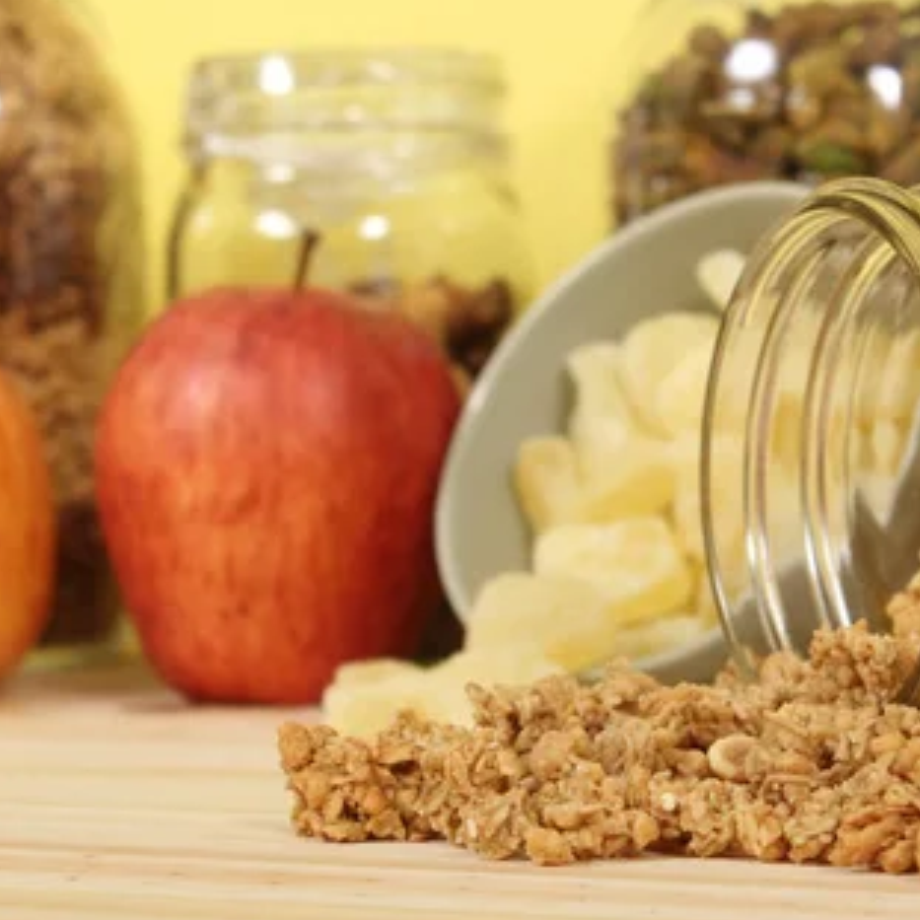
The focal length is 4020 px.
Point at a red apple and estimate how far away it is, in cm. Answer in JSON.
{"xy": [273, 489], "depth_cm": 84.7}
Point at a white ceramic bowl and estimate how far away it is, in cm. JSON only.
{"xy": [542, 386], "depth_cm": 86.9}
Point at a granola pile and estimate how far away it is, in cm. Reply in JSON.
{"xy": [732, 779], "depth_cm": 67.5}
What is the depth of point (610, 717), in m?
0.692
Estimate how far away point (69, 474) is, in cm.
92.7
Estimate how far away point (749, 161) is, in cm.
84.5
